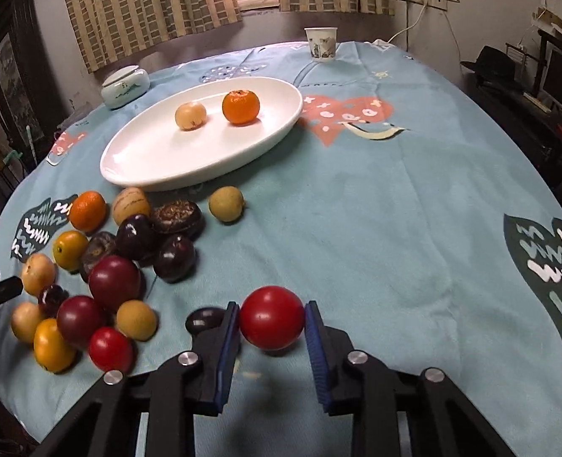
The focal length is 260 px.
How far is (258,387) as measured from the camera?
118mm

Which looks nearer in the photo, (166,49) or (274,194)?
(274,194)

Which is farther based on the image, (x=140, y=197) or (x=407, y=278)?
(x=140, y=197)

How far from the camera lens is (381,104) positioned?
30.6 centimetres

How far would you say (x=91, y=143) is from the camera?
39.0 centimetres

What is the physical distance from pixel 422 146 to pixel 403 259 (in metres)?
0.150

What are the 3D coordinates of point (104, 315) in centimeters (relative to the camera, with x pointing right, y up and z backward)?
(-12.4, -5.9, -14.3)

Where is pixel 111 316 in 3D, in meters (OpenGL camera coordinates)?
(-0.125, -0.063, -0.153)

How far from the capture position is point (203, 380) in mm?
66

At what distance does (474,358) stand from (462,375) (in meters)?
0.013

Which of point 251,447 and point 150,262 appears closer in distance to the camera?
point 251,447

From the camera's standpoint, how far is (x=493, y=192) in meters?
0.180

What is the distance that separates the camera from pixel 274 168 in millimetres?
239

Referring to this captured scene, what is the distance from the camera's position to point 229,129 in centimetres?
29.4

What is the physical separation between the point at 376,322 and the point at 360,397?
0.266 feet

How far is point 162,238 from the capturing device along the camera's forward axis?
178 mm

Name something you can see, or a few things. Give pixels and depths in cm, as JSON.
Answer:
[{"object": "paper cup", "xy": [320, 43], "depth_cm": 45.4}, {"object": "pale fruit", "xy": [190, 116], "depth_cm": 29.7}, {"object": "teal tablecloth", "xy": [383, 230], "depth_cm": 17.6}, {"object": "red round fruit", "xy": [271, 323], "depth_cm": 10.1}, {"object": "white oval plate", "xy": [150, 158], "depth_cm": 28.3}, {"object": "small dark fruit", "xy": [205, 319], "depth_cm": 12.9}]

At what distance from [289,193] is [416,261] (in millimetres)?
114
